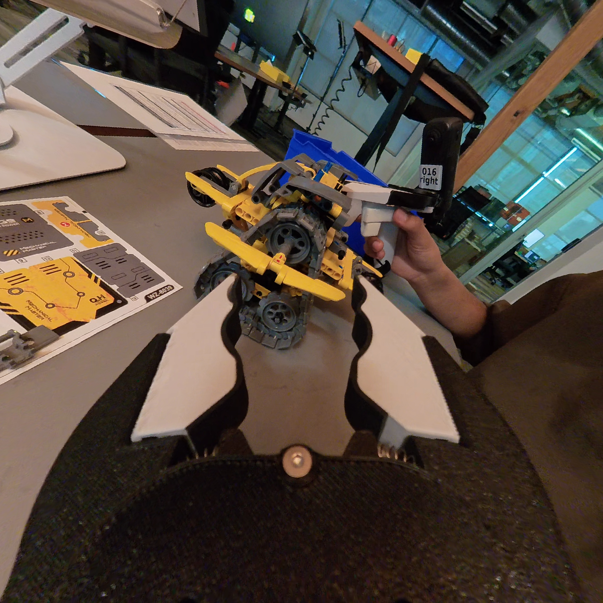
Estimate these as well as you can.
Which is more close to camera, the surface at (222, 24) or the surface at (287, 27)?
=> the surface at (222, 24)
Which is more close to camera, the surface at (450, 193) or the sticker sheet near (65, 277)?
=> the sticker sheet near (65, 277)
Which is more close to camera, the yellow-and-grey tracked model near (280, 248) or the surface at (220, 483)?
=> the surface at (220, 483)
Which is more close to camera, the surface at (127, 376) or the surface at (40, 33)?
=> the surface at (127, 376)
What's the as-the-crow-flies distance from the surface at (42, 200) to the surface at (450, 193) in centimeters? A rough figure will do. Write numbers in words.
=> forty-three centimetres
